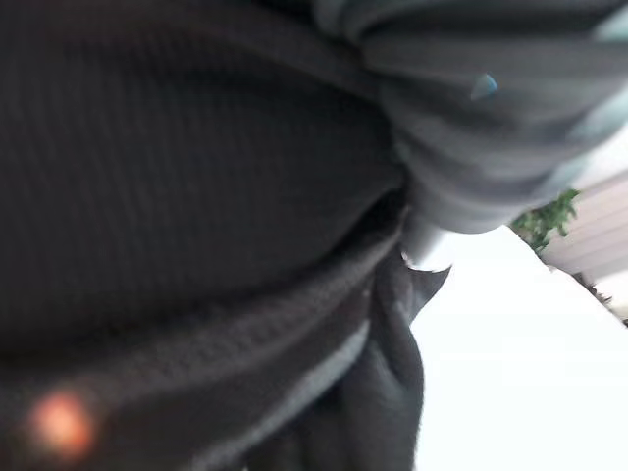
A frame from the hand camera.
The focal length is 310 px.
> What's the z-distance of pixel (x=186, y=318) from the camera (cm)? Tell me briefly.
The distance from the camera to pixel (x=186, y=318) is 7.2 centimeters.
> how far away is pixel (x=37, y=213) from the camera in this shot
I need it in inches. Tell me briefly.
The estimated depth of pixel (x=37, y=213) from the camera is 2.9 inches.
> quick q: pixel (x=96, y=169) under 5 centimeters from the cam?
no
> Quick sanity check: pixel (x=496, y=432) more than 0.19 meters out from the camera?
yes
